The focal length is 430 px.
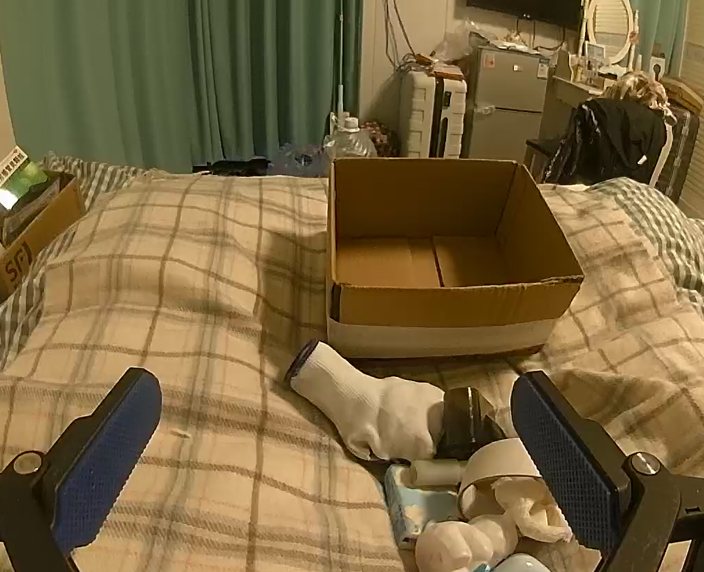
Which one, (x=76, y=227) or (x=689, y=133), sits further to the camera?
(x=689, y=133)

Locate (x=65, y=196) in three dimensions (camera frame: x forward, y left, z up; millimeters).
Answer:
(493, 405, 119)

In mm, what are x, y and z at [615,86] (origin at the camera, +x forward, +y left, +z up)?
(1297, -1050, 752)

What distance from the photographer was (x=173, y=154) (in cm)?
185.6

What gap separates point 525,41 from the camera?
2.014 metres

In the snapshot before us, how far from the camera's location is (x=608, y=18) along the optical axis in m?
1.849

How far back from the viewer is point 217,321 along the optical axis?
345 millimetres

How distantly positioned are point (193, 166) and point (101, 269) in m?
2.112

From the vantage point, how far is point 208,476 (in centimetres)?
22.5

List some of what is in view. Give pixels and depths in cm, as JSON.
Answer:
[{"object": "plaid blanket", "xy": [227, 505], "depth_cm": 20.9}, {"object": "open cardboard box", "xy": [442, 312], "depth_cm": 32.7}, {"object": "white sock", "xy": [373, 405], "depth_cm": 30.1}, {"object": "small blue-and-white packet", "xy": [414, 512], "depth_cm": 25.1}]

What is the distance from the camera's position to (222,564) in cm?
17.3

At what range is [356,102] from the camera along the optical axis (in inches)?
87.85

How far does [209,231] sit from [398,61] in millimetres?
2094

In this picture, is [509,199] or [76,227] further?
[509,199]

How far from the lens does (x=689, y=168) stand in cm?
206.8

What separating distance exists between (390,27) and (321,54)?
1.352ft

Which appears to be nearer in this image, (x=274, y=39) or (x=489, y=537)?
(x=489, y=537)

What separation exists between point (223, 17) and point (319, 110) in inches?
30.70
